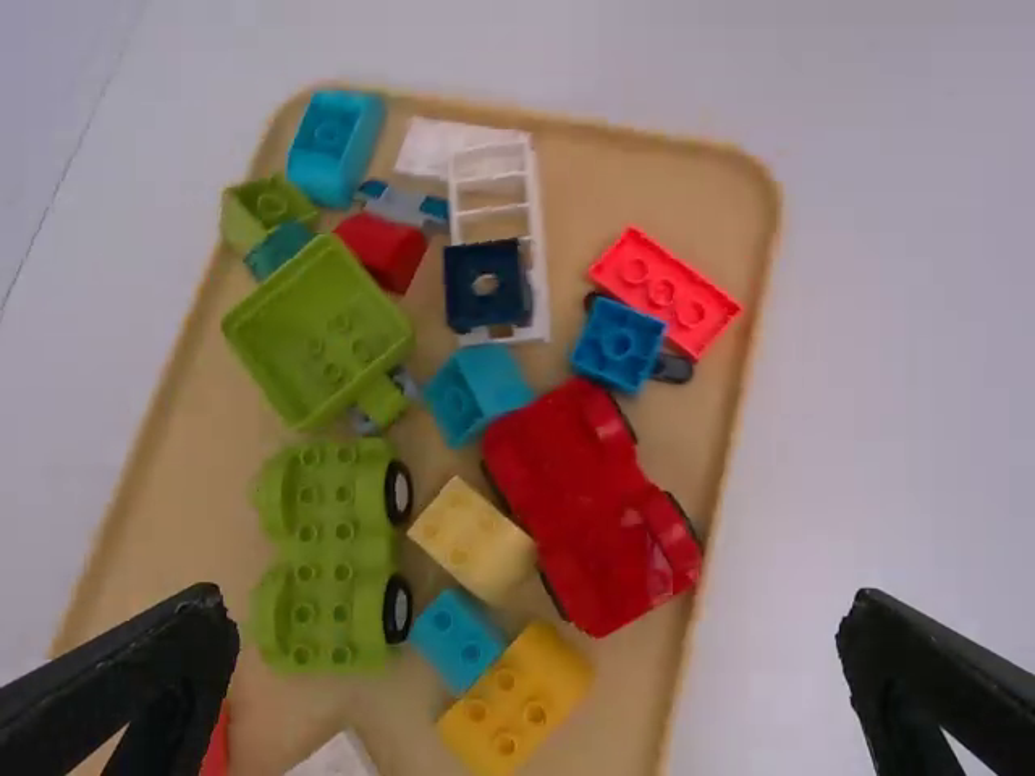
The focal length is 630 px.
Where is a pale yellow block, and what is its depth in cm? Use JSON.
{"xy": [473, 540], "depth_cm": 25.4}
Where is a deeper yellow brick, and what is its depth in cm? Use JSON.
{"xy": [516, 704], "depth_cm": 24.1}
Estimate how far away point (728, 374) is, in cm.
28.0
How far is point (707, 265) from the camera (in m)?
0.293
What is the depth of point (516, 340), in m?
0.280
